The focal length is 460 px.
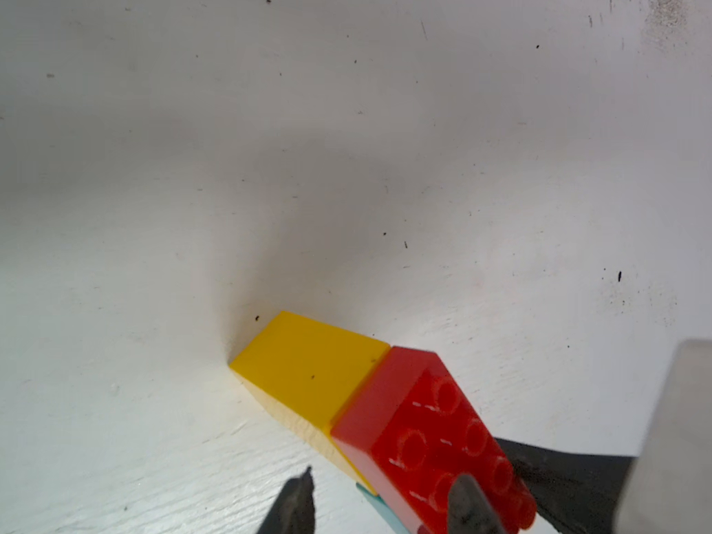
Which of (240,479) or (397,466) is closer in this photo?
(397,466)

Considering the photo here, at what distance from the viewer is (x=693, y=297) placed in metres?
0.49

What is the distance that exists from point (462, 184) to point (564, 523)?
17.7cm

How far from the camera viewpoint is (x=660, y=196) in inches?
17.08

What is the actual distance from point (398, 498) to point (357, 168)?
0.15m

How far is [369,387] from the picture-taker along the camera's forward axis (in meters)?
0.14

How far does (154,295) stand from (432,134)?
16.3 centimetres

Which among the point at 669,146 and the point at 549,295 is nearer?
the point at 549,295

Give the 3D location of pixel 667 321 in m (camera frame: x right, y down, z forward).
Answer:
(0.316, 0.050, 0.452)

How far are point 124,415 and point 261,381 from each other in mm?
51

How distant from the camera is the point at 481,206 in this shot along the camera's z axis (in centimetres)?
28.4

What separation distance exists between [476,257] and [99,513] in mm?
217

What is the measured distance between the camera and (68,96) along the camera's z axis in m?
0.16

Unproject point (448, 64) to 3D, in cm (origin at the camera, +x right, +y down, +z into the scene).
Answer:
(5.5, -11.2, 26.3)

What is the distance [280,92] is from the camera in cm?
20.5

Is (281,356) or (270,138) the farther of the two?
(270,138)

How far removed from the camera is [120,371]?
17.7 cm

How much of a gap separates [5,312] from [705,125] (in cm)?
63.7

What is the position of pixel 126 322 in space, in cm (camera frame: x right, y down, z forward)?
(-8.3, 1.8, 17.7)

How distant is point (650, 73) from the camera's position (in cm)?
41.5

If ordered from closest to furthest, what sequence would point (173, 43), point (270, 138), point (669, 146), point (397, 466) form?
point (397, 466) < point (173, 43) < point (270, 138) < point (669, 146)

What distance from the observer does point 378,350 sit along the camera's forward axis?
149 mm

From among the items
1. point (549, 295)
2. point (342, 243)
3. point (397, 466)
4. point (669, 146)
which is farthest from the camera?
point (669, 146)
